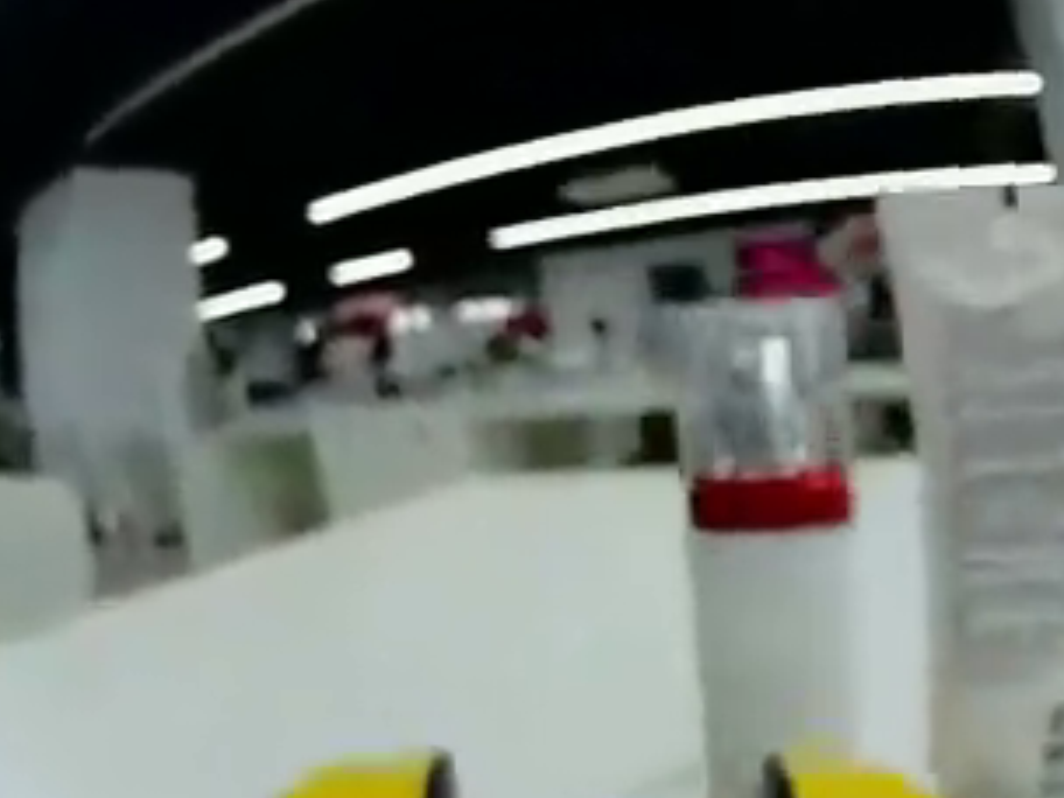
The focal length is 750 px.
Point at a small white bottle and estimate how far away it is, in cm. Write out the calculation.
Pixel: (768, 400)
Endpoints: (697, 633), (851, 625)
Span in pixels = √((851 - 697)² + (633 - 625)²) = 154 px
True span ≈ 3.5 cm
Depth = focal length · true span / span in pixels = 750 · 3.5 / 154 = 17.0 cm
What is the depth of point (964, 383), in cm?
14.5
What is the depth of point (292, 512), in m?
3.332
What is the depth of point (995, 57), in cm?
355.4
